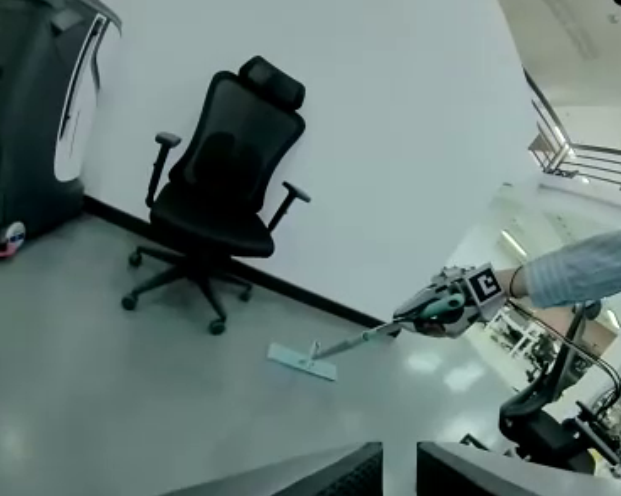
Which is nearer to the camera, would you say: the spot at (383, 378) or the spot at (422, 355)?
The spot at (383, 378), it seems.
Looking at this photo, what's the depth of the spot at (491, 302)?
Roughly 0.31 m.
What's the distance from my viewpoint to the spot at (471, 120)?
I'd estimate 1.46 m.
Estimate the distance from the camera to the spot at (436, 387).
Estimated at 1.53 m.
